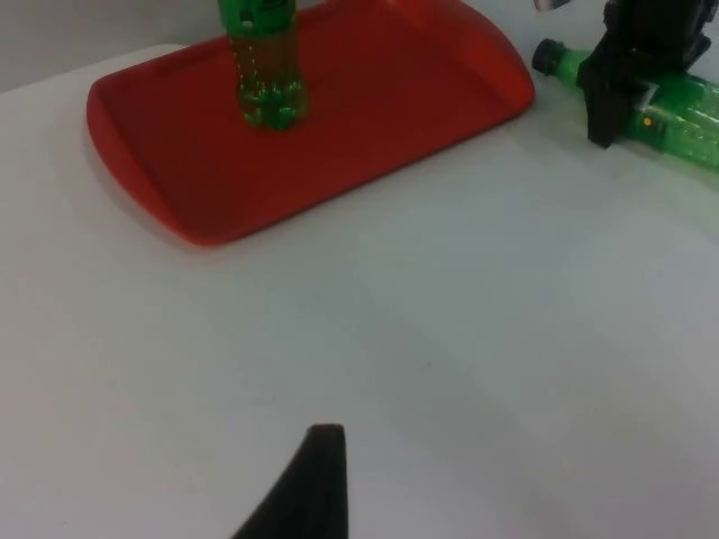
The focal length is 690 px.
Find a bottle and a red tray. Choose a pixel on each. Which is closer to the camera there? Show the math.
Bottle: pixel (261, 27), depth ~ 53.5 cm
Red tray: pixel (410, 78), depth ~ 66.3 cm
Compare the depths: 53.5 < 66.3
Closer: bottle
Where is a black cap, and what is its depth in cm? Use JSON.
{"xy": [547, 55], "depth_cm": 64.9}
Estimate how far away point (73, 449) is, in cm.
42.2
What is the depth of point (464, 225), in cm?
54.1
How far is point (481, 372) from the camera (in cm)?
45.4
